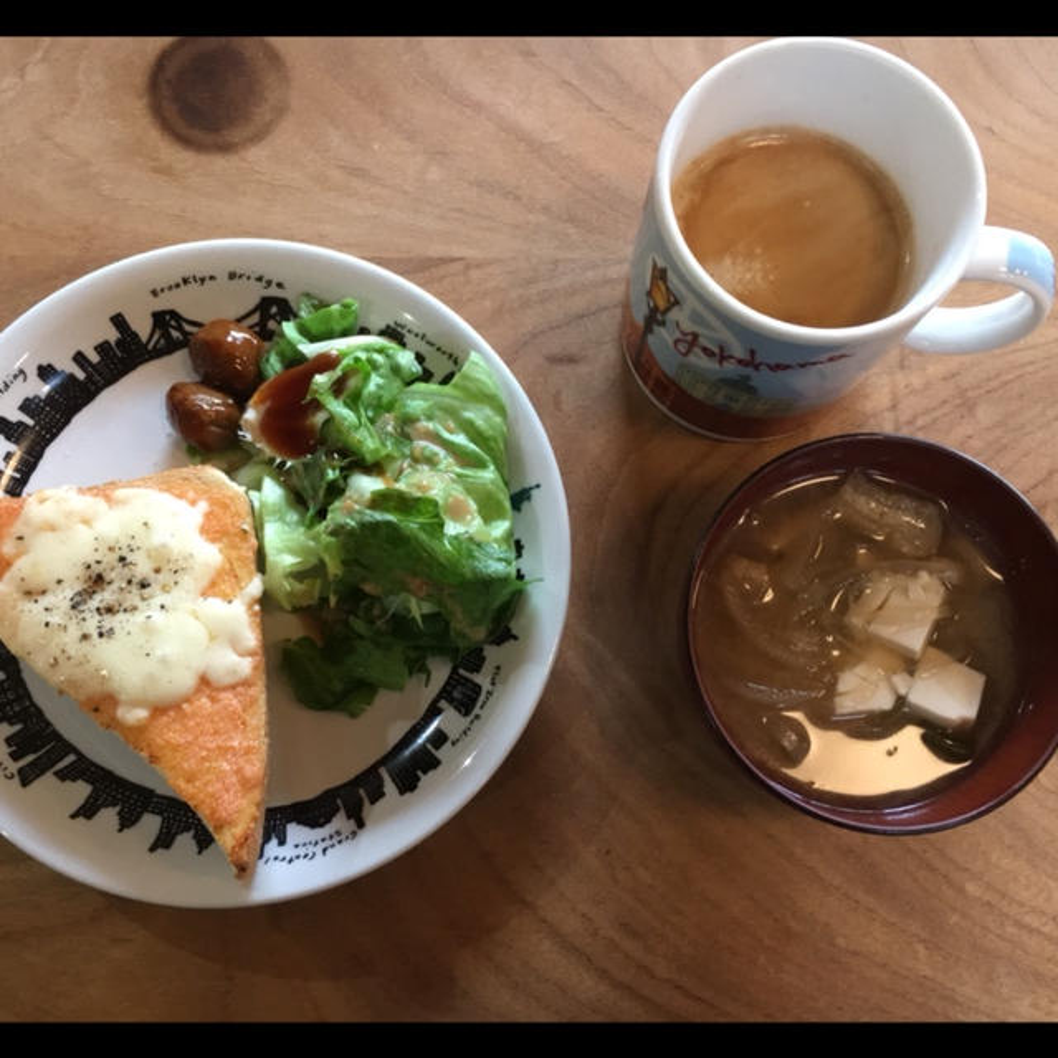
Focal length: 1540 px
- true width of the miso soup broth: 10cm
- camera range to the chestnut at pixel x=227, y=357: 49cm
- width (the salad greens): 8cm
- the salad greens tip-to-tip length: 12cm
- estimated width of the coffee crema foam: 7cm
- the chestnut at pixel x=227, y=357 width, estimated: 2cm
